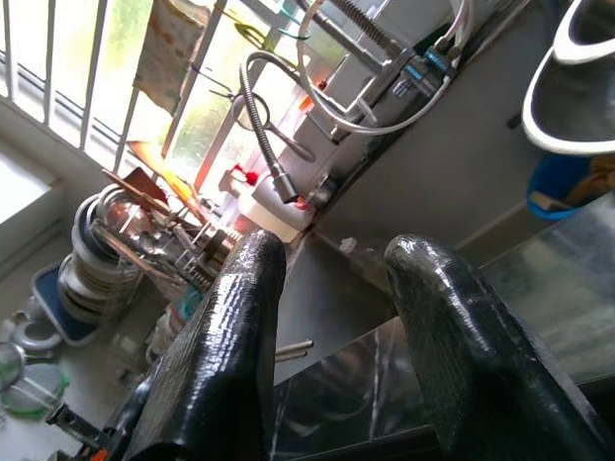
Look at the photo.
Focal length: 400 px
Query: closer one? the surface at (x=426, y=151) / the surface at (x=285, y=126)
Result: The surface at (x=426, y=151).
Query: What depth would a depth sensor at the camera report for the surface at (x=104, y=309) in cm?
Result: 98.8 cm.
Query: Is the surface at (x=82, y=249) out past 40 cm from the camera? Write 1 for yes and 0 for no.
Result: 1
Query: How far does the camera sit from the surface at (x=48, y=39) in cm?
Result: 85.3 cm.
